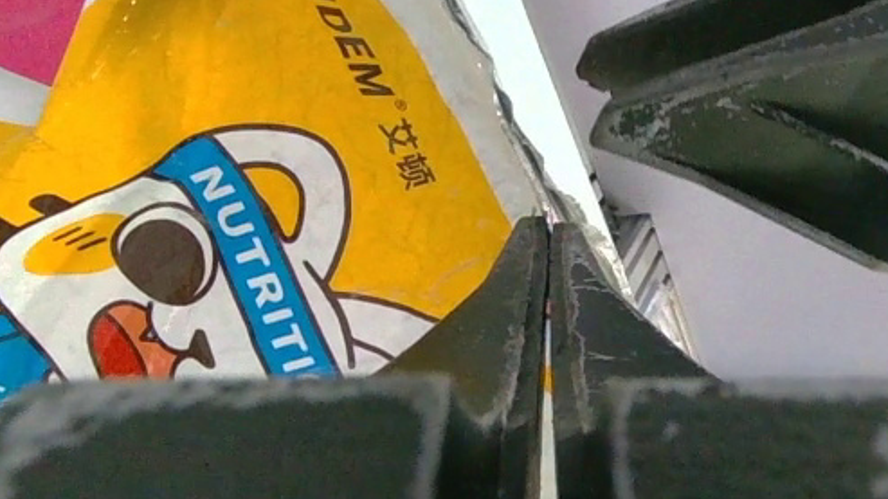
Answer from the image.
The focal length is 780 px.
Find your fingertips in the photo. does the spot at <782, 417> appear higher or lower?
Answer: lower
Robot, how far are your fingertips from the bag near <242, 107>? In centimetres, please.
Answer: 7.3
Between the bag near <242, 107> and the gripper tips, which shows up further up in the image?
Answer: the bag near <242, 107>
